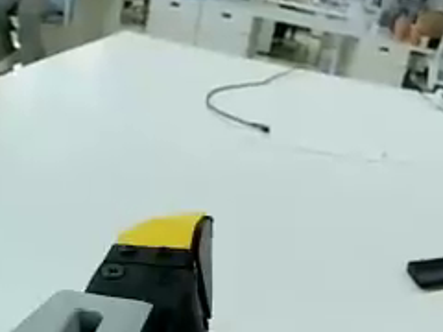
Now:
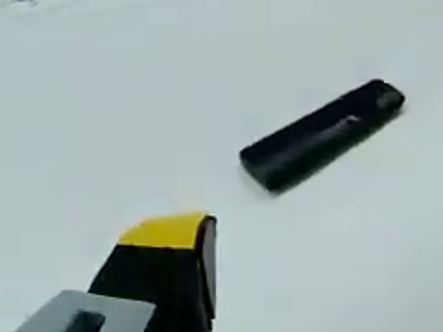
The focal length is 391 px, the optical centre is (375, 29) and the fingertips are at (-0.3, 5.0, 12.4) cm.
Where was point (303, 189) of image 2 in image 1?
out of view
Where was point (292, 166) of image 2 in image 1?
out of view
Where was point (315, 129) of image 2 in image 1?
out of view
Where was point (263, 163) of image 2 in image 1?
[422, 272]
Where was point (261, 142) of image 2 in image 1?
[425, 261]
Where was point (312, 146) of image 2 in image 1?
out of view
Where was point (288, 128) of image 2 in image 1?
out of view
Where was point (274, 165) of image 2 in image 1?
[430, 276]
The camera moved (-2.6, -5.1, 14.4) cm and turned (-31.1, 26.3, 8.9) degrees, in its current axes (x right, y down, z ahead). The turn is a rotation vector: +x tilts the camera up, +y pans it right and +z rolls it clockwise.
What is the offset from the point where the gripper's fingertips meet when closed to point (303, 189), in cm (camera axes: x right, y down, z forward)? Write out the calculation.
Same point in image 1: out of view, so can't triangulate
Depth by eye ≈ 24.3 cm
Right of the camera ≈ -4.8 cm
Down from the camera ≈ 10.7 cm
From the fingertips = (right, down, depth) - fingertips = (-4.8, 10.7, 24.3) - (-0.3, 5.0, 12.4) = (-4.5, 5.7, 11.9) cm
Is that point where the fingertips would close? no
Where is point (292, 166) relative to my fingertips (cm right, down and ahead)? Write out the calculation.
Same point in image 1: out of view, so can't triangulate
Depth by eye ≈ 24.9 cm
Right of the camera ≈ -5.6 cm
Down from the camera ≈ 9.3 cm
From the fingertips = (right, down, depth) - fingertips = (-5.6, 9.3, 24.9) - (-0.3, 5.0, 12.4) = (-5.3, 4.3, 12.5) cm
Is that point where the fingertips would close? no
